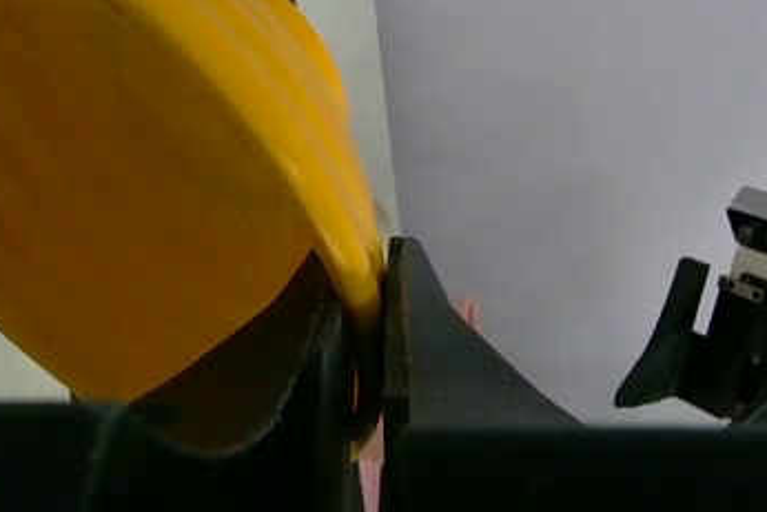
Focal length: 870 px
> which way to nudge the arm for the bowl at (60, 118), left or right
left
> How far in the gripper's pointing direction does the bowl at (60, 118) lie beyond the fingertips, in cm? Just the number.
1.9
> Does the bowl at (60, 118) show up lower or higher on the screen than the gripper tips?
higher
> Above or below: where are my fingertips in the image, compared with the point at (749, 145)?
below
